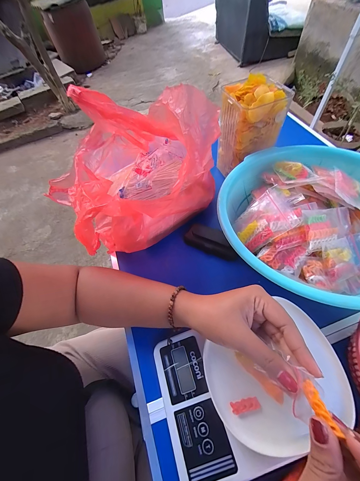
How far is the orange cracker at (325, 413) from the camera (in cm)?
16.4
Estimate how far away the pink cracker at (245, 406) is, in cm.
23.4
